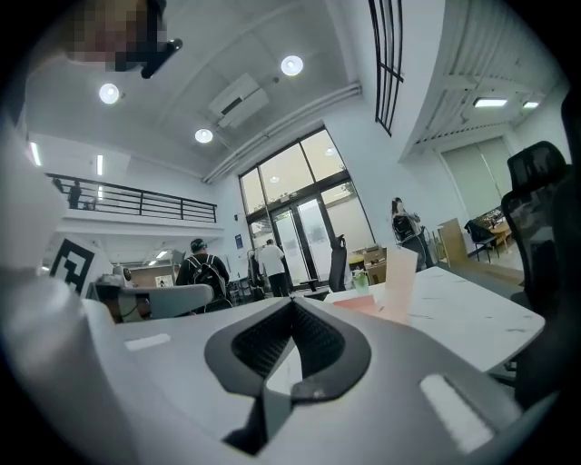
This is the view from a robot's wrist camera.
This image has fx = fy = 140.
Prompt: Give me the range from the camera to the surface at column 217, row 194. Use metres. No need to be exact. Answer in JSON.
Response: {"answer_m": 4.7}

Prompt: The surface at column 371, row 150 closer than 5 m to the lens? Answer in JSON.
Response: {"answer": true}

Prompt: I'd like the distance from the camera to the surface at column 314, row 233. Use metres. No need to be exact. Answer in JSON.
Response: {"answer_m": 3.5}

Prompt: Say the depth of the surface at column 373, row 190. Use metres. No need to be exact. Answer in JSON.
Response: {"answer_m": 2.7}

